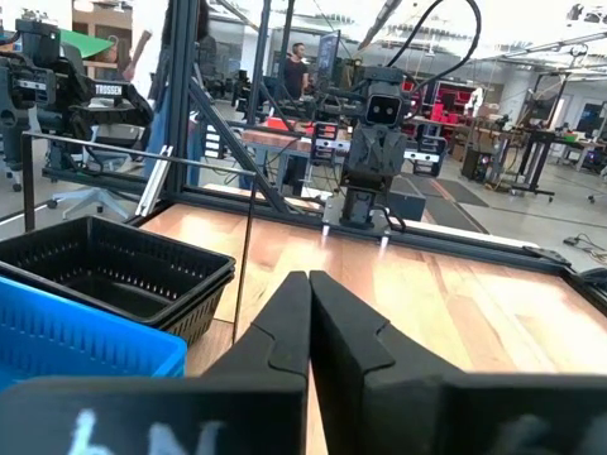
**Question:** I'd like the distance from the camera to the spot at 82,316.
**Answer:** 22.5 centimetres

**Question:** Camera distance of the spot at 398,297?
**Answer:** 56.4 centimetres

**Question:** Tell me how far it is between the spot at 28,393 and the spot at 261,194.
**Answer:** 81.1 centimetres

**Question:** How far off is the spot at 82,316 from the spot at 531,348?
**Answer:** 48.6 centimetres

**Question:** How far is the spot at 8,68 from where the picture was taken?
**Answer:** 68.6 centimetres

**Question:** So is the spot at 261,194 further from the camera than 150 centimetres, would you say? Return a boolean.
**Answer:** false

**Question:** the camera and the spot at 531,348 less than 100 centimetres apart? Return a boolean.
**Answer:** true

